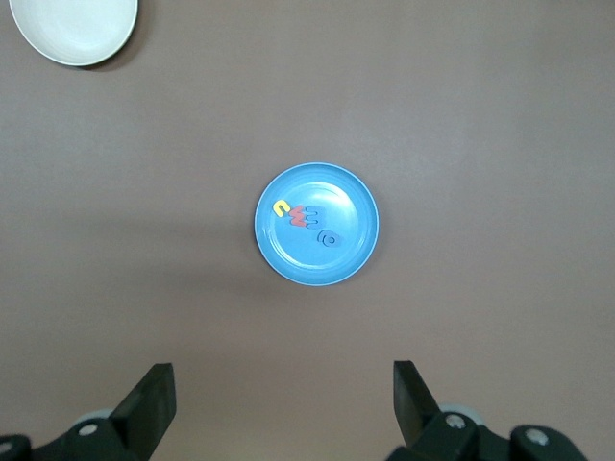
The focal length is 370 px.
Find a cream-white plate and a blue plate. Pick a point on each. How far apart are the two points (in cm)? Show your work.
Cream-white plate: pixel (75, 33), depth ≈ 57.9 cm
Blue plate: pixel (317, 211), depth ≈ 60.7 cm
Offset in the image plane ≈ 47.3 cm
Depth offset = 60.7 - 57.9 = 2.8 cm
Straight-line distance = √(offset in the image plane² + depth offset²) = √(47.3² + 2.8²) = 47.4 cm
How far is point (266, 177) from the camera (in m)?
0.607
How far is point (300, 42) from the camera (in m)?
0.579
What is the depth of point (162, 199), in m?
0.617
